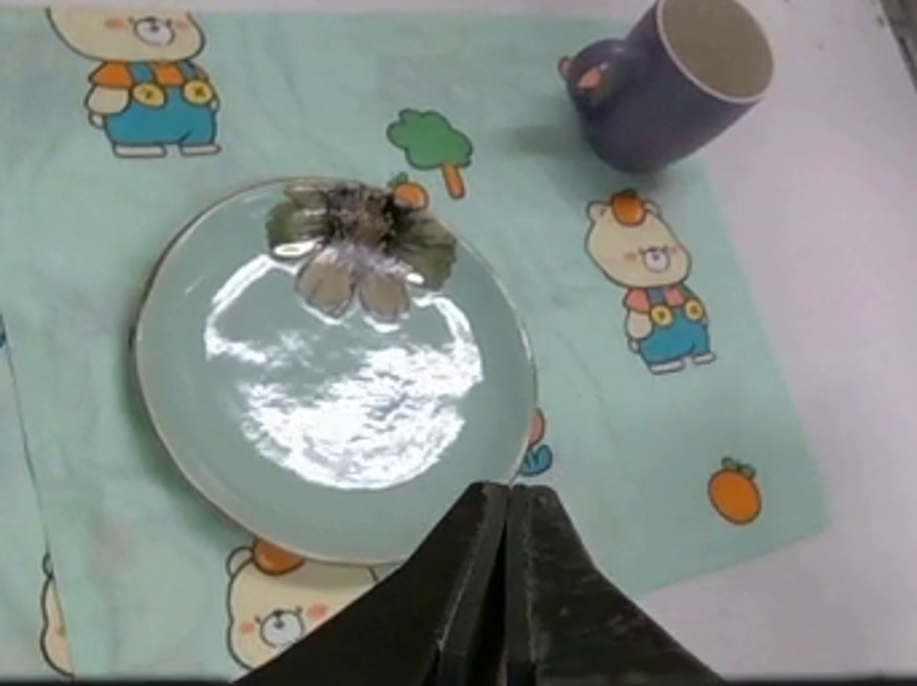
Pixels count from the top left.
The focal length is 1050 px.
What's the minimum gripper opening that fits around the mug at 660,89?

7.6 centimetres

